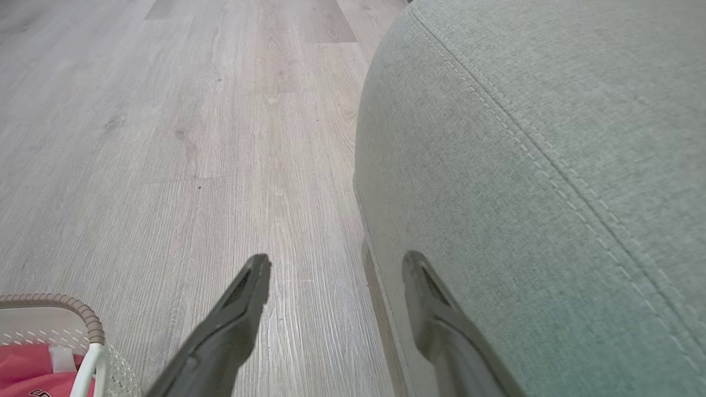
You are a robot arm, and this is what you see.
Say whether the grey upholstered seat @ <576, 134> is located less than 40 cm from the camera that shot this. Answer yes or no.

yes

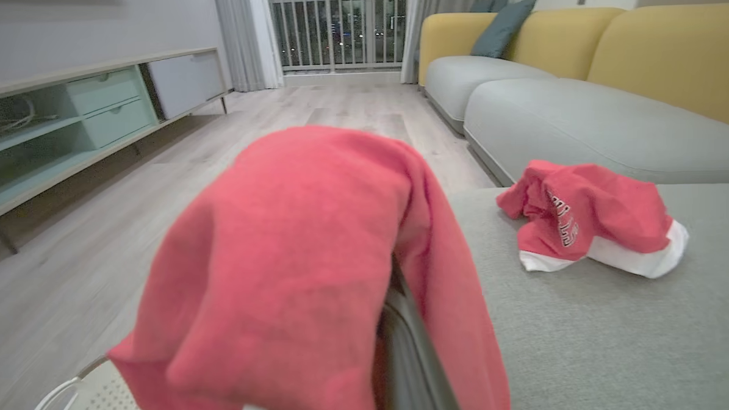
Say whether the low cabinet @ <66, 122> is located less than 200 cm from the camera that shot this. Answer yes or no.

yes

